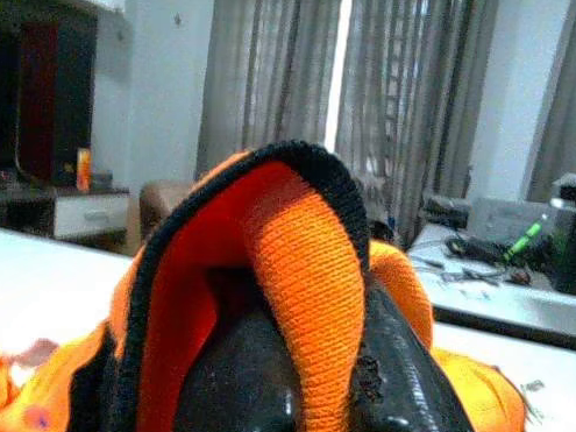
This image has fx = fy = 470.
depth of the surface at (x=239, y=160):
6.6 centimetres
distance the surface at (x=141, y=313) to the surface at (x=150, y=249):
1.0 centimetres
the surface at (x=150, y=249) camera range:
6.6 centimetres
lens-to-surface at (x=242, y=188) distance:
6.8 centimetres
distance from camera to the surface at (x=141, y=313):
6.9 centimetres
